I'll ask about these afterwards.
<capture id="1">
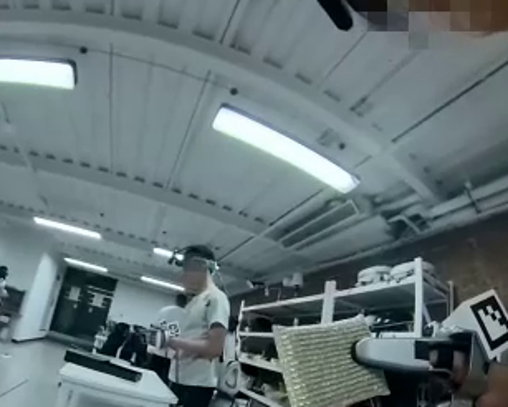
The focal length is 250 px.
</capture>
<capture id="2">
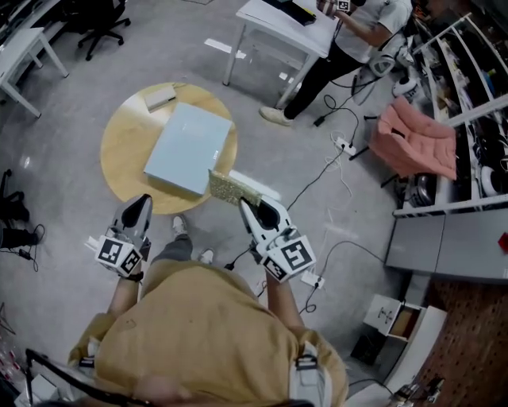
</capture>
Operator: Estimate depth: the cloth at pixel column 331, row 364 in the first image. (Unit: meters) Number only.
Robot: 0.21
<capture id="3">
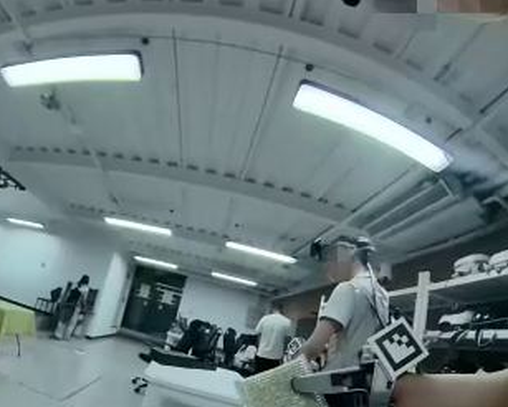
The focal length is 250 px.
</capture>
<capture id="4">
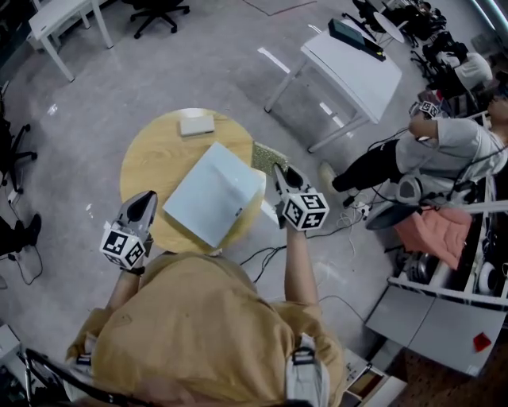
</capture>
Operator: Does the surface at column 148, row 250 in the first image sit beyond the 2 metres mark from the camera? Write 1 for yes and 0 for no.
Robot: 1
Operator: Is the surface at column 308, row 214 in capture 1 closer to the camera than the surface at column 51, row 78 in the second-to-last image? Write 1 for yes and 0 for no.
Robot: 0
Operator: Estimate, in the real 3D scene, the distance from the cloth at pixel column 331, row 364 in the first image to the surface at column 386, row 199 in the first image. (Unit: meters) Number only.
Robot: 3.18
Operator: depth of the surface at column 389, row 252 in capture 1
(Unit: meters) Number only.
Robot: 3.45
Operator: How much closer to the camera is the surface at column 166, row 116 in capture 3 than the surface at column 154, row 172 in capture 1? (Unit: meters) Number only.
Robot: 0.50
